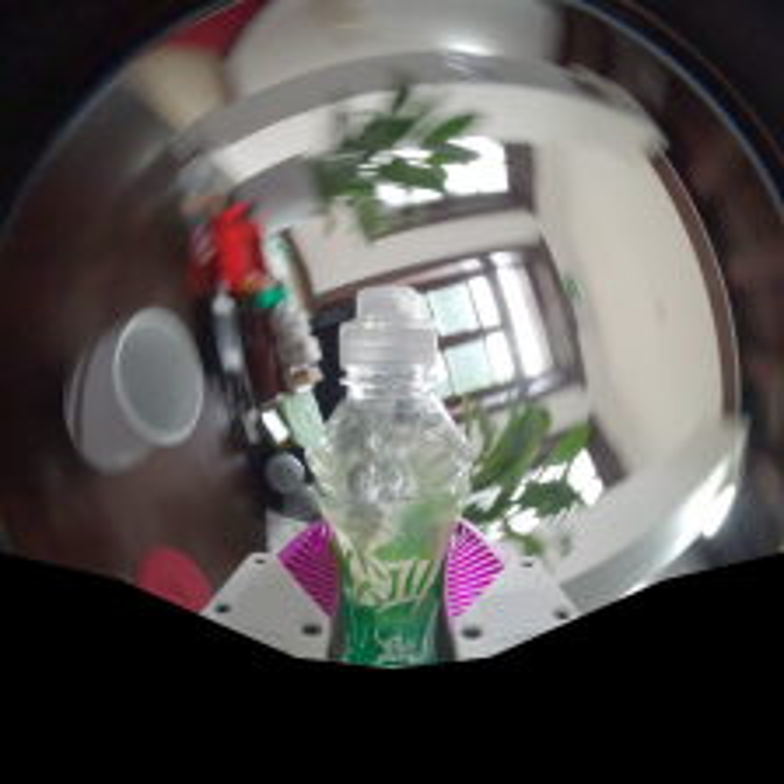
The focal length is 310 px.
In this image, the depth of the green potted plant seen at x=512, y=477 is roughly 0.56 meters.
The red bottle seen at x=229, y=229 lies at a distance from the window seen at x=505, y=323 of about 3.41 meters.
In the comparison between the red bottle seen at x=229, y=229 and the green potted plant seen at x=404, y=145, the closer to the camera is the red bottle.
